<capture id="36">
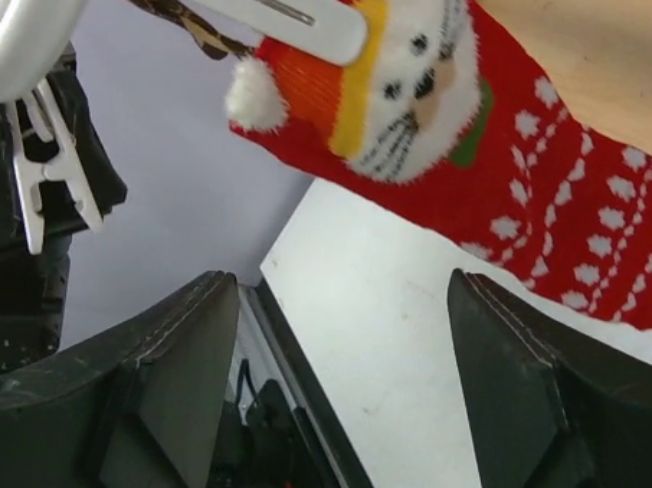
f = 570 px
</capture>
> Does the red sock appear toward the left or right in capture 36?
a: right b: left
a
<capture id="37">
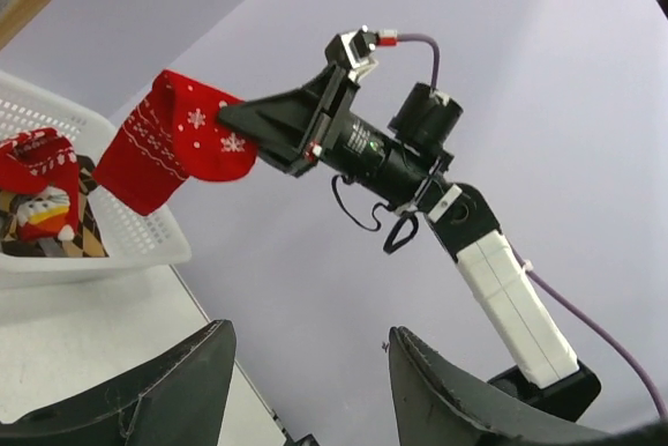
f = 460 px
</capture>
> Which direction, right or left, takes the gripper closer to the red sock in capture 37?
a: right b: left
b
